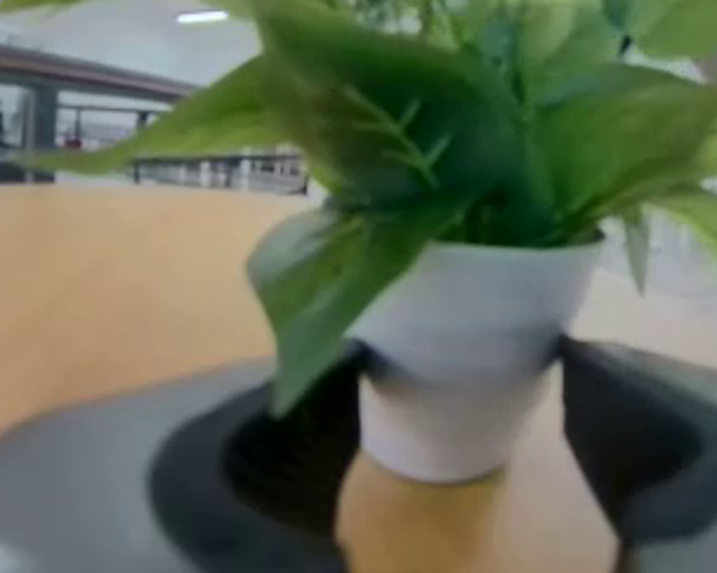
Q1. Could you estimate how far the point at (362, 199) is from the camera, in centimetres? Number only.
A1. 10.7

Q2. What's the distance to the white pot at pixel (461, 366) from the camera position, in centimetres? Number only.
A2. 10.1

Q3. How far apart are the point at (362, 199) and the white pot at pixel (461, 366) in real space, point to point, in centimetres? Number only.
A3. 5.7

Q4. please estimate depth for the point at (371, 135)
Answer in centimetres. Number only.
A4. 7.7

Q5. Compute the depth of the point at (416, 312) in camera coordinates. Answer in centimetres. Number only.
A5. 9.4

Q6. please estimate depth for the point at (614, 168)
Answer in centimetres. Number only.
A6. 8.0

